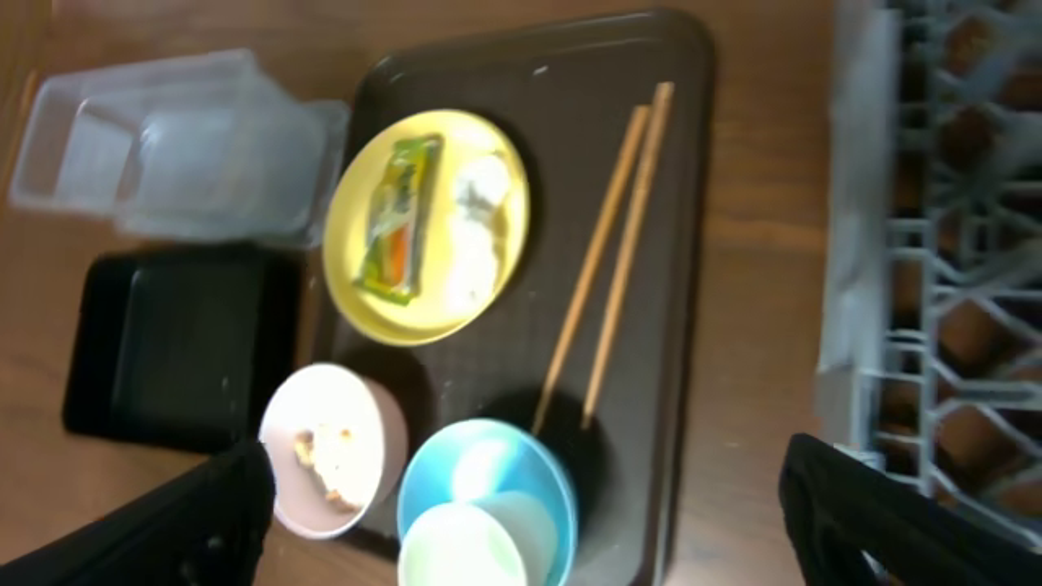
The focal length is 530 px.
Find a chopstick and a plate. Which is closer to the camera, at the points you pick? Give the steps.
Chopstick: pixel (663, 91), depth ≈ 35.5 cm
Plate: pixel (414, 324), depth ≈ 40.9 cm
Comparison: 35.5 < 40.9
Answer: chopstick
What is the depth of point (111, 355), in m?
0.558
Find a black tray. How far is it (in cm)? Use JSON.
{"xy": [556, 80], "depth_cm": 39.5}
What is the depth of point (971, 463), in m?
0.261
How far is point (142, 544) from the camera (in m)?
0.064
